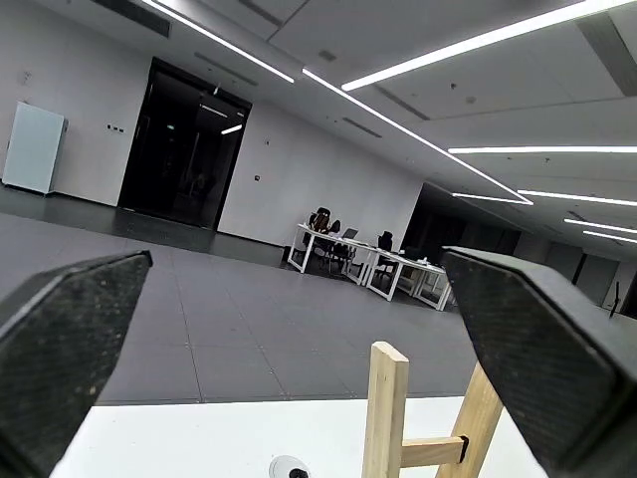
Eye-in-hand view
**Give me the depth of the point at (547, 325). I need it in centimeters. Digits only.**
5.5

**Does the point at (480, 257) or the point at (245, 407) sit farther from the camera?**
point at (245, 407)

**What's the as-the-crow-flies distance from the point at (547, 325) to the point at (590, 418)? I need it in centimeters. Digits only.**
1.5

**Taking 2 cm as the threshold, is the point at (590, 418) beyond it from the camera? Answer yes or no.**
Yes.

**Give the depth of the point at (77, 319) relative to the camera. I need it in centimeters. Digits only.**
6.1

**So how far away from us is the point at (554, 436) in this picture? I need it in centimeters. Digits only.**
5.4

